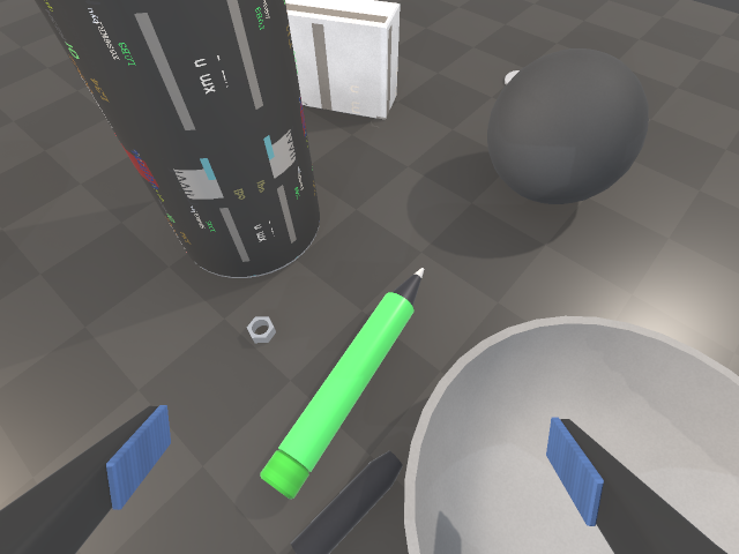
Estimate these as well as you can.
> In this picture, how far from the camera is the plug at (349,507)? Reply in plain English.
Approximately 13.5 centimetres.
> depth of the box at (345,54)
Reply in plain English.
Approximately 23.2 centimetres.
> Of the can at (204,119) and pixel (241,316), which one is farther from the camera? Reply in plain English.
I think pixel (241,316).
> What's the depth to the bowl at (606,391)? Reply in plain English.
Depth: 15.5 centimetres.
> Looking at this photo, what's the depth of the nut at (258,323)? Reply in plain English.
The camera is 18.0 centimetres from the nut at (258,323).
